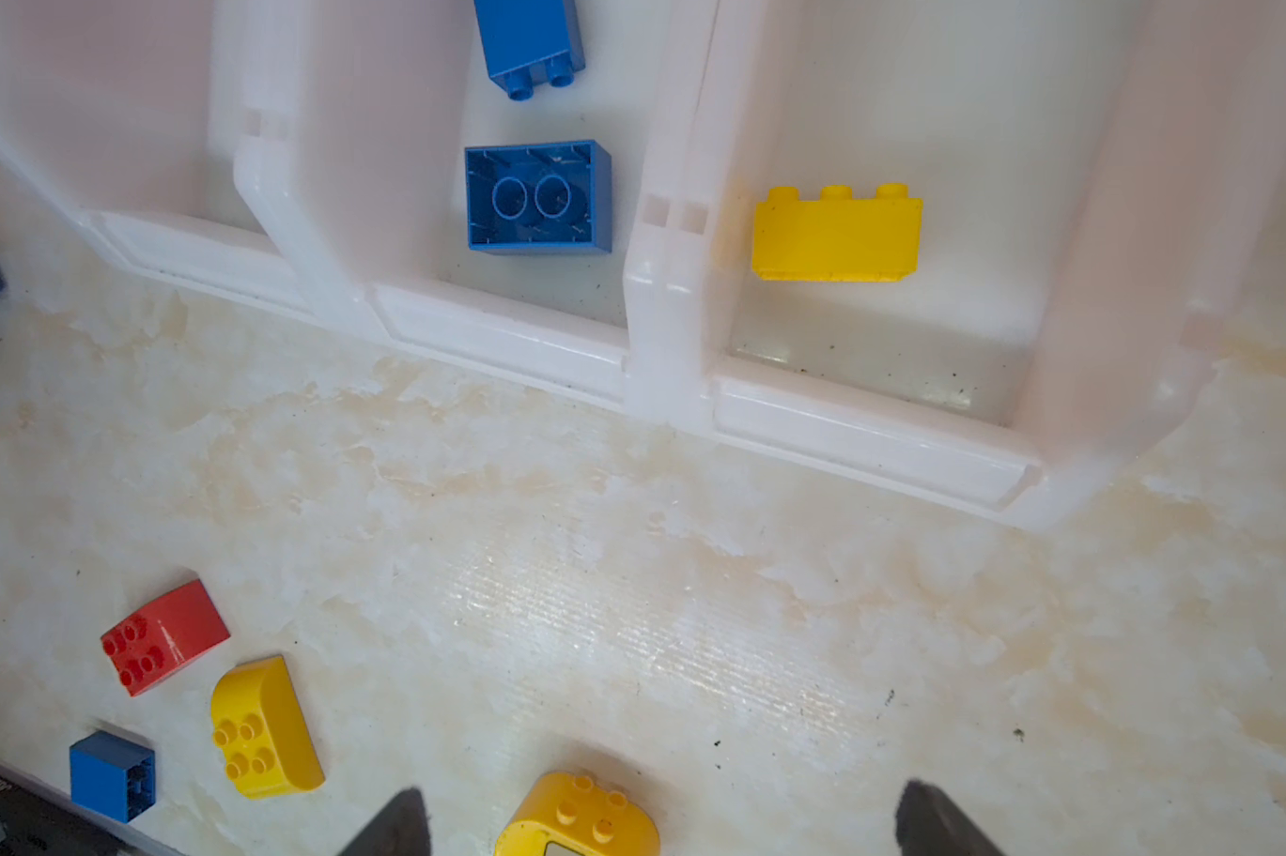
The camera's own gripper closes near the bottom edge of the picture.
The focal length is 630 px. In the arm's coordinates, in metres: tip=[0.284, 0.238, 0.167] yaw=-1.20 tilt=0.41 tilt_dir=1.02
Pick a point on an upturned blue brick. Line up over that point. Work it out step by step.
Upturned blue brick: at (538, 196)
Spot straight below the gripper: (759, 545)
Error right in the picture ≈ -0.074 m
Error up in the picture ≈ 0.118 m
Picture right, in the arm's axes = (cos(yaw), sin(yaw)) = (cos(-1.20), sin(-1.20)) = (0.362, -0.932)
Picture up, in the arm's axes = (-sin(yaw), cos(yaw)) = (0.932, 0.362)
Move = error right · picture right + error up · picture up = -0.074 · (0.362, -0.932) + 0.118 · (0.932, 0.362) = (0.083, 0.112) m
Target = tip + move = (0.284, 0.238) + (0.083, 0.112) = (0.367, 0.350) m
Length of the move = √(0.083² + 0.112²) = 0.139 m
Lined up to begin with (within 0.02 m)? 0.139 ≥ 0.02, so no
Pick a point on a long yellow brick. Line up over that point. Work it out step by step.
Long yellow brick: at (836, 234)
Spot straight below the gripper: (759, 545)
Error right in the picture ≈ 0.025 m
Error up in the picture ≈ 0.100 m
Picture right, in the arm's axes = (cos(yaw), sin(yaw)) = (cos(-1.20), sin(-1.20)) = (0.362, -0.932)
Picture up, in the arm's axes = (-sin(yaw), cos(yaw)) = (0.932, 0.362)
Move = error right · picture right + error up · picture up = 0.025 · (0.362, -0.932) + 0.100 · (0.932, 0.362) = (0.102, 0.013) m
Target = tip + move = (0.284, 0.238) + (0.102, 0.013) = (0.386, 0.251) m
Length of the move = √(0.102² + 0.013²) = 0.103 m
Lined up to begin with (within 0.02 m)? 0.103 ≥ 0.02, so no
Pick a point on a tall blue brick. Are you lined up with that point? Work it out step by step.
Tall blue brick: at (524, 13)
Spot straight below the gripper: (759, 545)
Error right in the picture ≈ -0.080 m
Error up in the picture ≈ 0.175 m
Picture right, in the arm's axes = (cos(yaw), sin(yaw)) = (cos(-1.20), sin(-1.20)) = (0.362, -0.932)
Picture up, in the arm's axes = (-sin(yaw), cos(yaw)) = (0.932, 0.362)
Move = error right · picture right + error up · picture up = -0.080 · (0.362, -0.932) + 0.175 · (0.932, 0.362) = (0.134, 0.138) m
Target = tip + move = (0.284, 0.238) + (0.134, 0.138) = (0.418, 0.376) m
Length of the move = √(0.134² + 0.138²) = 0.192 m
Lined up (within 0.02 m)? 0.192 ≥ 0.02, so no
